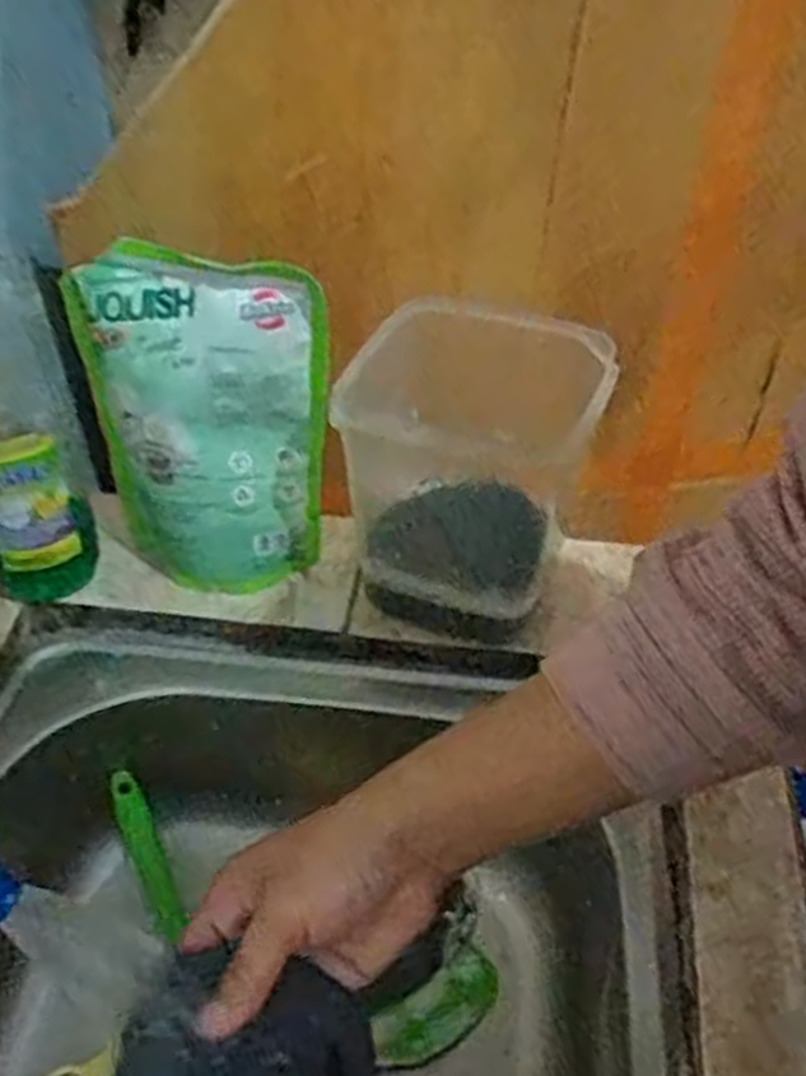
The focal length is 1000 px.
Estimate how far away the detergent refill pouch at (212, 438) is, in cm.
56.5
